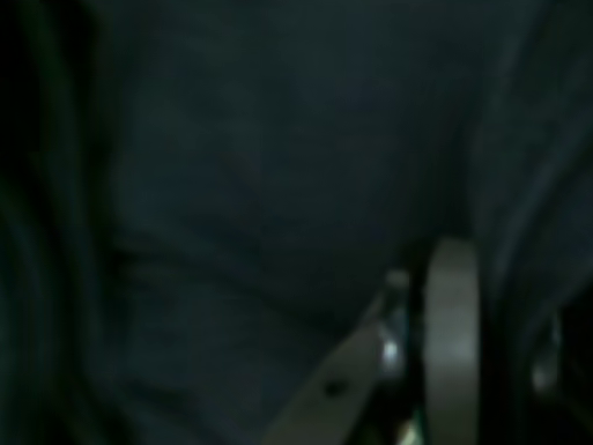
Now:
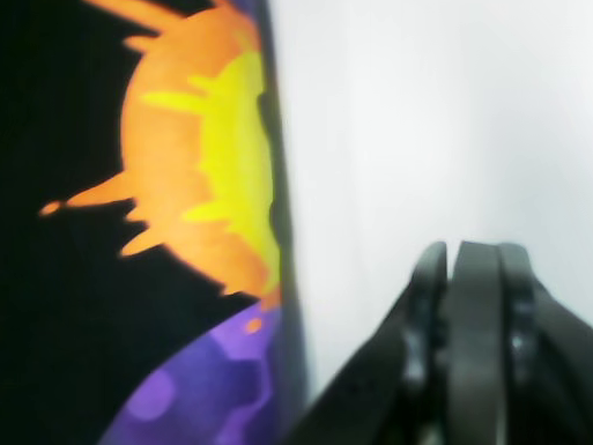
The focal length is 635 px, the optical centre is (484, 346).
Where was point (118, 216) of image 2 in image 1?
moved
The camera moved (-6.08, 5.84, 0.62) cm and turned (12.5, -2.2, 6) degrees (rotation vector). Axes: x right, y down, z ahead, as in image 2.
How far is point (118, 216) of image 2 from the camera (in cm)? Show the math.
In image 1: it moved, so can't triangulate
Depth by eye: about 17.9 cm
